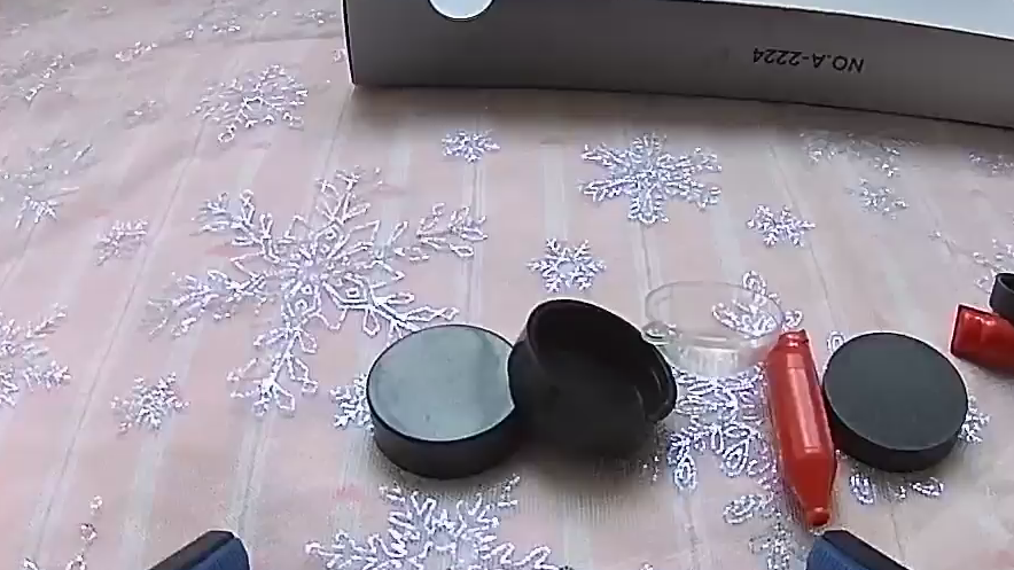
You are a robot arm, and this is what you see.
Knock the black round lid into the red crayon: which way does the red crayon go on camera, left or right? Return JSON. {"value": "right"}
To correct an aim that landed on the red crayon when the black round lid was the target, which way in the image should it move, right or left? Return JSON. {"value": "left"}
